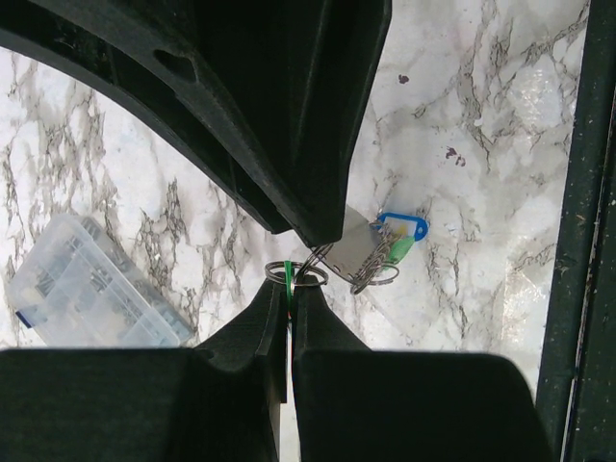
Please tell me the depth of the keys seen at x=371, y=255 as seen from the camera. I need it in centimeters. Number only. 19.2
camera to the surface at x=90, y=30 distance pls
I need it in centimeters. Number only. 7.4
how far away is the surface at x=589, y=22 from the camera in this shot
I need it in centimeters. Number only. 29.8
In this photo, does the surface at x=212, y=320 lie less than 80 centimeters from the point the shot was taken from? Yes
